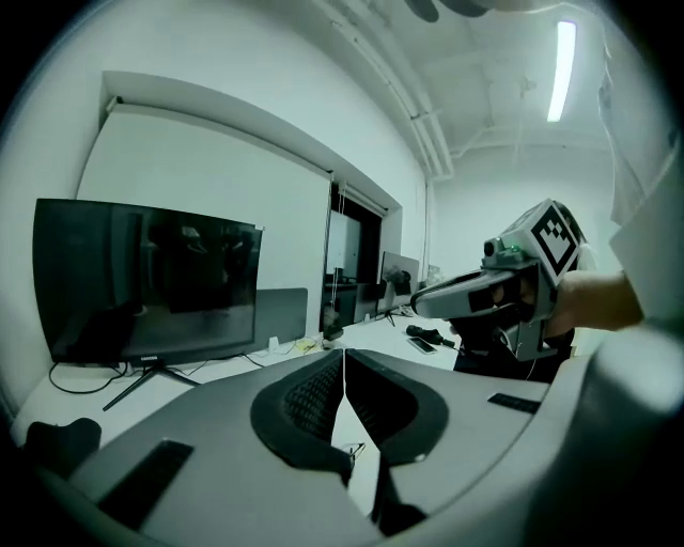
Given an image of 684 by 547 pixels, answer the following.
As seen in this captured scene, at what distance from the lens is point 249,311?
45.8 cm

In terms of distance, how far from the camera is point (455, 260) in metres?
2.50

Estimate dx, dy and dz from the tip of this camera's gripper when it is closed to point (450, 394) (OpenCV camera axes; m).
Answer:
(0.034, -0.006, -0.063)

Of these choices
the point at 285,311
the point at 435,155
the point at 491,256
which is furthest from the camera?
the point at 435,155

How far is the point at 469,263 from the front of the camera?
7.702ft

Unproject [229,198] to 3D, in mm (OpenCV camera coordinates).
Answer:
(-533, -353, 630)

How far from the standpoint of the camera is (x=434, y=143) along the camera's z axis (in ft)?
6.04

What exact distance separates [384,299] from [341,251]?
0.66m

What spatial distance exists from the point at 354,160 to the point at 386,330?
119.1cm

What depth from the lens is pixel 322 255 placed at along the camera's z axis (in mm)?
1094

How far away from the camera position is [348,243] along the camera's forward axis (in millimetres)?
1592

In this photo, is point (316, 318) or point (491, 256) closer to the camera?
point (491, 256)

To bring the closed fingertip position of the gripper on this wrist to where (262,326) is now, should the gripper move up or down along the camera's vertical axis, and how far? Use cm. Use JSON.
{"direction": "down", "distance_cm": 15.7}

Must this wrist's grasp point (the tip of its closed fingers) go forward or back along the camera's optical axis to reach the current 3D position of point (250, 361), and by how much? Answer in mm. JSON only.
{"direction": "forward", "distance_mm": 401}

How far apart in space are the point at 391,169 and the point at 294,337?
1.76 meters

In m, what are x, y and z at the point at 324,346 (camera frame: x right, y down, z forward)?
(-0.085, 0.342, 0.709)

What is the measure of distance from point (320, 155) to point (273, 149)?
11.84 inches

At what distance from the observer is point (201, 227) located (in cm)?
32.1

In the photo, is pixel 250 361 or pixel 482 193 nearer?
pixel 250 361

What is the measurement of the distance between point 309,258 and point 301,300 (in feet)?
1.24

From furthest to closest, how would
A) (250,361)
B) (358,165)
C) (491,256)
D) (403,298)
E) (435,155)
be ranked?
(435,155)
(403,298)
(358,165)
(250,361)
(491,256)

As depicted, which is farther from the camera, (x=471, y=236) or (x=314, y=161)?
(x=471, y=236)

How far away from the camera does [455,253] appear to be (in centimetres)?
250.7

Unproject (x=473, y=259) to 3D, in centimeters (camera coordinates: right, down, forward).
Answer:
(222.1, -23.8, 229.8)

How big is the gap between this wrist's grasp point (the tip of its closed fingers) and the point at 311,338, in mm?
742

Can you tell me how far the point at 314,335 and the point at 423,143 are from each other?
8.958 ft

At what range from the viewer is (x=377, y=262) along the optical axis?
1.83m
